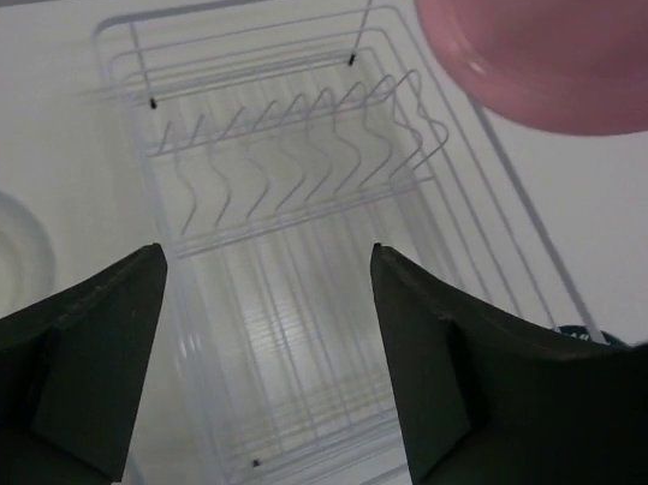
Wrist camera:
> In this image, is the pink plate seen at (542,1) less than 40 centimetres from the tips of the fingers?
yes
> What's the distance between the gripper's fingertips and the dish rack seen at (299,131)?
About 37.5 centimetres straight-line.
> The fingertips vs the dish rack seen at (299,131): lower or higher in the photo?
In the photo, the fingertips appear lower than the dish rack seen at (299,131).
